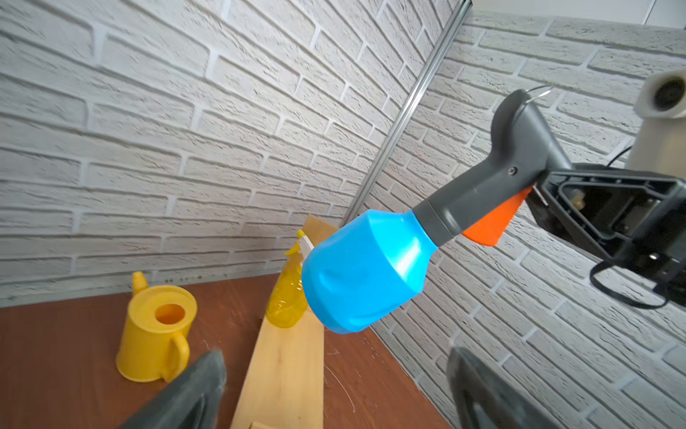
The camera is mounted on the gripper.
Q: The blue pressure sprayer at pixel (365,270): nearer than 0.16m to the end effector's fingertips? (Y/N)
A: Y
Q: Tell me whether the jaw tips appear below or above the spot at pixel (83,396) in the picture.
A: above
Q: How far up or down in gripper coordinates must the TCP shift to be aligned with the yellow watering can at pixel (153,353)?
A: 0.261m down
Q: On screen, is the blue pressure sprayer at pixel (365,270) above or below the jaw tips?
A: above
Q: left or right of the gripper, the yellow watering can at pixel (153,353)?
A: left
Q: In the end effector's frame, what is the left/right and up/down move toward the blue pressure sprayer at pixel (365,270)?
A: 0.024m to the right and 0.042m down
